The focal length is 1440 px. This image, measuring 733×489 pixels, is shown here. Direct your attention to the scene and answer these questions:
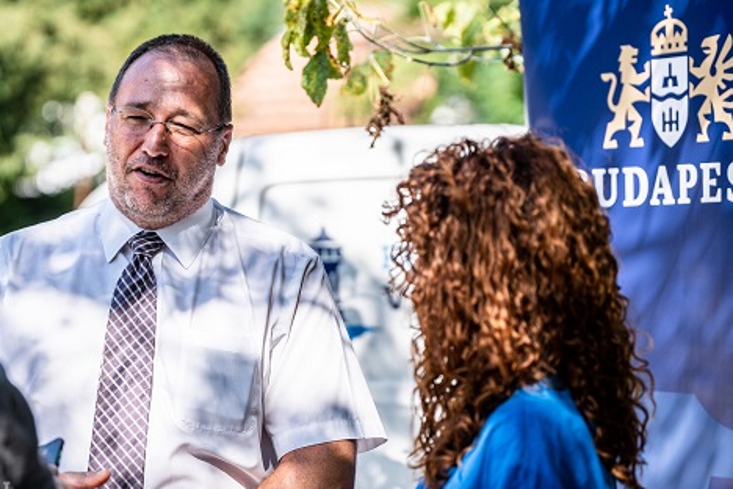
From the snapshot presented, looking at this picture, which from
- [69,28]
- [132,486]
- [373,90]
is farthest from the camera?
[69,28]

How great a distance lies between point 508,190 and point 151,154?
4.76 feet

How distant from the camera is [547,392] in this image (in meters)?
2.38

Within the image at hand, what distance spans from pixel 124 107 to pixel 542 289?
166 centimetres

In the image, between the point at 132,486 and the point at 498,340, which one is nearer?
the point at 498,340

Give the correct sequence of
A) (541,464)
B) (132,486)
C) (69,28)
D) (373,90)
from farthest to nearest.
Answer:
(69,28) > (373,90) > (132,486) > (541,464)

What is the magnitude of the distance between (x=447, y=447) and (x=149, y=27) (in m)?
24.9

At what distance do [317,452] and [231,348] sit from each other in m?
0.32

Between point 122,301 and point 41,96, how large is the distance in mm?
23535

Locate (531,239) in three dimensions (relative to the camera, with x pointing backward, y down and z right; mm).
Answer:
(-2411, -9, 276)

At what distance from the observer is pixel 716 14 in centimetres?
357

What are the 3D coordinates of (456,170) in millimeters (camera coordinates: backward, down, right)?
(-2499, -129, 156)

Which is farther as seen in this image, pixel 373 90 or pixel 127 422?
pixel 373 90

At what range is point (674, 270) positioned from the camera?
143 inches

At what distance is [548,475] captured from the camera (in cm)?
228

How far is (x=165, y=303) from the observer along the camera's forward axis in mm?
3509

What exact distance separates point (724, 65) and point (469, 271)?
1423mm

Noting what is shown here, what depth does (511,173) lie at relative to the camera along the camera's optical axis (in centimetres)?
246

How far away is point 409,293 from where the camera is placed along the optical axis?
8.53 ft

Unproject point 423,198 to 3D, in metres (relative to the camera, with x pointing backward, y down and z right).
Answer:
(-2.50, -0.08, 0.10)

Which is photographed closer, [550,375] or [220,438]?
[550,375]

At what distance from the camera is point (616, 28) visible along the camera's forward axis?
12.3ft

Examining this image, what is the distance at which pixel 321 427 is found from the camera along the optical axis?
342 centimetres
